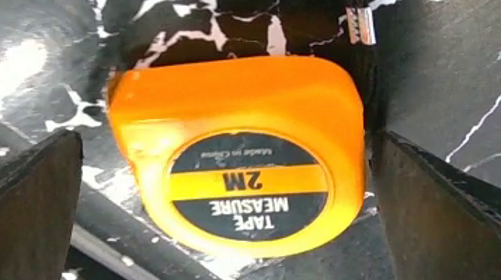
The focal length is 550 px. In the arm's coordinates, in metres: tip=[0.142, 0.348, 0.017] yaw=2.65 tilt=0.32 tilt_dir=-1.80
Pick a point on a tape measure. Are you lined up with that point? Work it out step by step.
Tape measure: pixel (243, 149)
Where the gripper would land: (227, 148)
Offset right in the image ~ 0.006 m
Offset up in the image ~ 0.012 m
Image right, in the arm's axes = (cos(yaw), sin(yaw)) = (cos(2.65), sin(2.65)) = (-0.882, 0.472)
Image up, in the arm's axes = (-sin(yaw), cos(yaw)) = (-0.472, -0.882)
Move = offset right * image right + offset up * image up = 0.006 * (-0.882, 0.472) + 0.012 * (-0.472, -0.882) = (-0.011, -0.008) m
New position = tip + move = (0.142, 0.348) + (-0.011, -0.008) = (0.131, 0.340) m
Length of the move = sqrt((-0.011)**2 + (-0.008)**2) = 0.014 m
Lined up (within 0.02 m)? 0.014 < 0.02, so yes
